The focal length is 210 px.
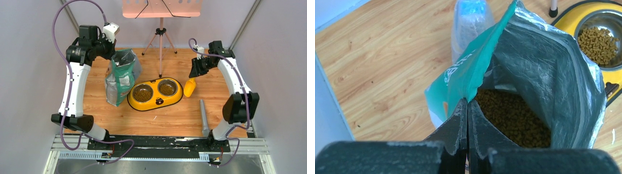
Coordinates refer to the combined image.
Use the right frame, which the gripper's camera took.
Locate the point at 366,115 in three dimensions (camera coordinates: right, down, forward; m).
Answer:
(-0.261, 0.073, 0.537)

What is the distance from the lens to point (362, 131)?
53.7cm

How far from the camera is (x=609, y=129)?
0.462 m

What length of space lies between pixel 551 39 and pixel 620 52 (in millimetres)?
377

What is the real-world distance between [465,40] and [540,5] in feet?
0.852

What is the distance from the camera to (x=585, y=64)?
161mm

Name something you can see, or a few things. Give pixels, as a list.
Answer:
- green-and-white bag [551,72]

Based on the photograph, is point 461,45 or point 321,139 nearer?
point 461,45

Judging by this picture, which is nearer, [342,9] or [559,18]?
[559,18]

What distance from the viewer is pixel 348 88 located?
21.55 inches

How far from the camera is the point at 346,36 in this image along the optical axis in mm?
555

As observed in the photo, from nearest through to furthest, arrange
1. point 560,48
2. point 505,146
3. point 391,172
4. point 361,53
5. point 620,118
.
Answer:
point 391,172 < point 505,146 < point 560,48 < point 620,118 < point 361,53

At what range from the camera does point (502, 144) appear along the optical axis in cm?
7.8

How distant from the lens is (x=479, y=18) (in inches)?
11.99

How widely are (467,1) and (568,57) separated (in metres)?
0.184

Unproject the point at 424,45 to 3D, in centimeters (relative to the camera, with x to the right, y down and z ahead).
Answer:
(-11.2, -10.5, 52.6)

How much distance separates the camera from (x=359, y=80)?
544 millimetres

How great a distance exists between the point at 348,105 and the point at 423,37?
266mm
